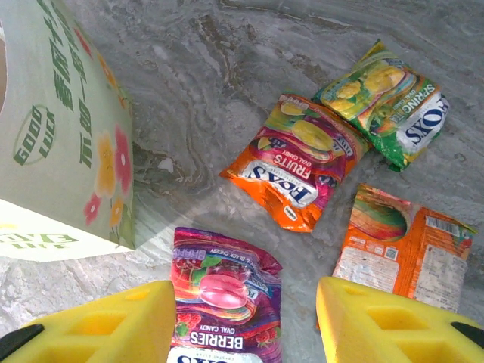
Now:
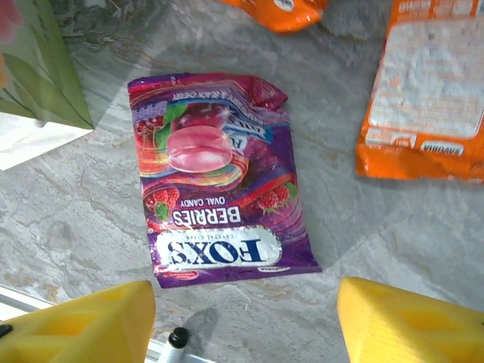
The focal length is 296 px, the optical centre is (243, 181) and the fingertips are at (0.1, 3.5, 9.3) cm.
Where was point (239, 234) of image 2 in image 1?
[238, 358]
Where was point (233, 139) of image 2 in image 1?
[249, 291]
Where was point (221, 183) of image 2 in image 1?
[235, 318]
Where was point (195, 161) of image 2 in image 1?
[220, 299]
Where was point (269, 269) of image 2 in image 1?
out of view
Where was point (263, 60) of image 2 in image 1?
[270, 239]
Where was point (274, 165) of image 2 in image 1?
[270, 313]
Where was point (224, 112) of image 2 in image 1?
[247, 272]
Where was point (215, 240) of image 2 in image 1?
[219, 360]
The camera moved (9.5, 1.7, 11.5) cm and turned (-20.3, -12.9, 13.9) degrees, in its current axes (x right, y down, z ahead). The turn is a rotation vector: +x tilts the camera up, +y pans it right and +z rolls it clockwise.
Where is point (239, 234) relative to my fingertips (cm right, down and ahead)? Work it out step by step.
Match in image 1: (238, 358)
Lens distortion: small
With the camera's turn undone = (238, 358) rotated by (20.3, 12.9, -13.9) degrees = (329, 229)
Parallax in x = 329 - 239 = 90 px
Pixels from centre = 329 - 243 = 86 px
Depth = (focal length * move right - pixels from centre * move ahead) / parallax = (296 * 9.5 - 86 * 11.5) / 90 = (2812 - 989) / 90 = 1823 / 90 = 20.3 cm
Right of the camera = (x - centre x) * depth / focal length = (239 - 243) * 20.3 / 296 = -0.3 cm
Down from the camera = (y - centre y) * depth / focal length = (234 - 181) * 20.3 / 296 = 3.6 cm
Offset = (right, down, depth) - fingertips = (-0.3, 3.6, 20.3) - (0.1, 3.5, 9.3) = (-0.4, 0.1, 11.0) cm
Between the fingers? no
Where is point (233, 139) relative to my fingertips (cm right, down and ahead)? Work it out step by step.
Match in image 1: (249, 291)
Lens distortion: small
With the camera's turn undone = (249, 291) rotated by (20.3, 12.9, -13.9) degrees = (328, 171)
Parallax in x = 328 - 233 = 95 px
Pixels from centre = 328 - 243 = 85 px
Depth = (focal length * move right - pixels from centre * move ahead) / parallax = (296 * 9.5 - 85 * 11.5) / 95 = (2812 - 977.5) / 95 = 1834.5 / 95 = 19.3 cm
Right of the camera = (x - centre x) * depth / focal length = (233 - 243) * 19.3 / 296 = -0.7 cm
Down from the camera = (y - centre y) * depth / focal length = (139 - 181) * 19.3 / 296 = -2.7 cm
Offset = (right, down, depth) - fingertips = (-0.7, -2.7, 19.3) - (0.1, 3.5, 9.3) = (-0.8, -6.2, 10.0) cm
Between the fingers? no
